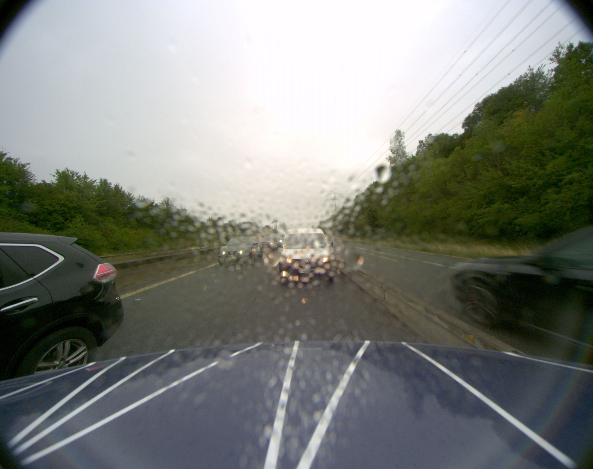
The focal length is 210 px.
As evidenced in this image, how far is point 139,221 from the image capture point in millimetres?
45349

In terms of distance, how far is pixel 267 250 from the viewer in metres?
23.1

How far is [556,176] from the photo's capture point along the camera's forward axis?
35.1ft

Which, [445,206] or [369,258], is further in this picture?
[445,206]

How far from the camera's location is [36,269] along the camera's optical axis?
2.03 metres

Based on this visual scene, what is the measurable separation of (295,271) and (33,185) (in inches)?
1705

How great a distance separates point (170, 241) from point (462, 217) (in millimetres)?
54876

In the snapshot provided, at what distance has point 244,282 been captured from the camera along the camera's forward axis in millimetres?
7704

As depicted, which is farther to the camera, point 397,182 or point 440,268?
point 397,182

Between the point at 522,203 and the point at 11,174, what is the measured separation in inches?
1941

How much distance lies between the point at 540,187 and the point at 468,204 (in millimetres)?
3948

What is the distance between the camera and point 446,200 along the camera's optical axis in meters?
20.4

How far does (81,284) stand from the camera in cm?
232

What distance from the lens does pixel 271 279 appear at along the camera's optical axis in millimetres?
7893

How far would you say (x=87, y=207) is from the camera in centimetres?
3133

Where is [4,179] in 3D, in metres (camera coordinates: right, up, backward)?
(-33.63, 6.57, -23.85)

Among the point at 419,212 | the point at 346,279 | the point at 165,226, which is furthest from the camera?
the point at 165,226

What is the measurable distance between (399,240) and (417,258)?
1309cm

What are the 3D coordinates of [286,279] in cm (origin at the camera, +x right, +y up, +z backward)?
(-33, -122, -606)

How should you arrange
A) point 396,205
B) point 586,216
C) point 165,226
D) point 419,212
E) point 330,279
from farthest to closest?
point 165,226 > point 396,205 > point 419,212 > point 586,216 > point 330,279

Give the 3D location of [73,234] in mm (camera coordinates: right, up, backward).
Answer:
(-28256, 279, -26227)

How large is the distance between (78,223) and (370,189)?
55.3 meters
